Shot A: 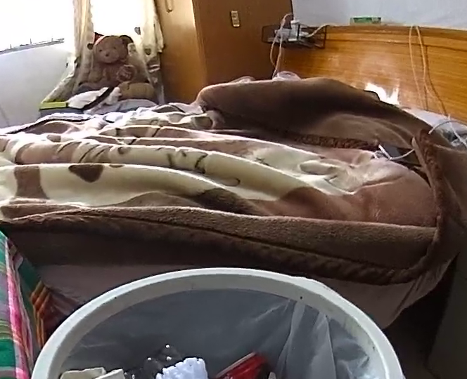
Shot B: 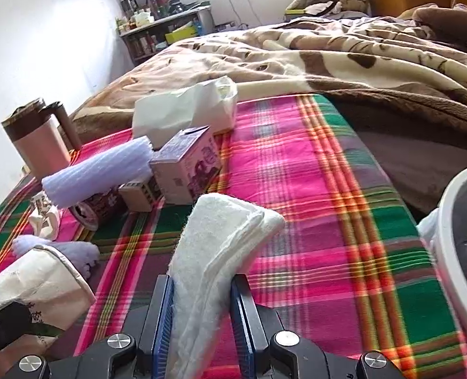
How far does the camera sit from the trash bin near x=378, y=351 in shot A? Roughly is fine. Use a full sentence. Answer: From the look of it, the trash bin near x=378, y=351 in shot A is 0.27 m from the camera.
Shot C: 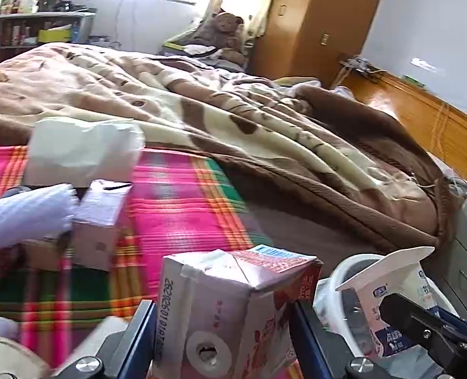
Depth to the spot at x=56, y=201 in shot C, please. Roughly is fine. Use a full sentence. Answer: The estimated depth of the spot at x=56, y=201 in shot C from the camera is 0.21 m.
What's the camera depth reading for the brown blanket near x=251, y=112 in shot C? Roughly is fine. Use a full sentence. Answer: The z-distance from the camera to the brown blanket near x=251, y=112 in shot C is 0.86 m.
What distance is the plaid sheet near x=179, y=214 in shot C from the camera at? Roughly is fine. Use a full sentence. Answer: The camera is separated from the plaid sheet near x=179, y=214 in shot C by 0.34 m.
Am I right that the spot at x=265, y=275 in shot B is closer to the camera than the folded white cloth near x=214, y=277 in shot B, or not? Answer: No.
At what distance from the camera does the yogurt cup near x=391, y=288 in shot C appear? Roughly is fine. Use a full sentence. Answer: Seen from the camera, the yogurt cup near x=391, y=288 in shot C lies at a depth of 0.16 m.
